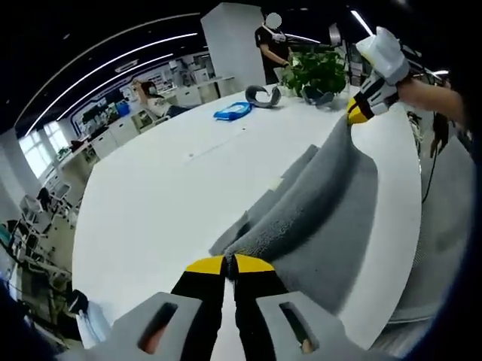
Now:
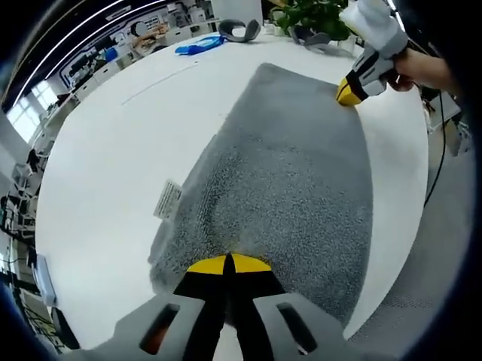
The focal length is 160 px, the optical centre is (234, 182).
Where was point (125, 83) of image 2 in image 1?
[170, 143]
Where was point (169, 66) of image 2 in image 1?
[214, 130]
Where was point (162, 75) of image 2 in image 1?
[216, 139]
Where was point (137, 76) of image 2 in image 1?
[181, 137]
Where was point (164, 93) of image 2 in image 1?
[234, 157]
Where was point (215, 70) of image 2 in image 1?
[266, 138]
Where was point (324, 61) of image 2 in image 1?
[334, 117]
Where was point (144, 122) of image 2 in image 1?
[233, 181]
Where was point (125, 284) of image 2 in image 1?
hidden
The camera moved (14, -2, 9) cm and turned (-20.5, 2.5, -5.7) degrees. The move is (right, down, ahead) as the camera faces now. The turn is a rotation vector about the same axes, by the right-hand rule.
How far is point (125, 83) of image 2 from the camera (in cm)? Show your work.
In image 1: (170, 143)
Lens distortion: too large to triangulate
Depth ≈ 38.4 cm
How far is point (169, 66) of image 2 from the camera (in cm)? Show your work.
In image 1: (214, 130)
Lens distortion: too large to triangulate
Depth ≈ 36.8 cm
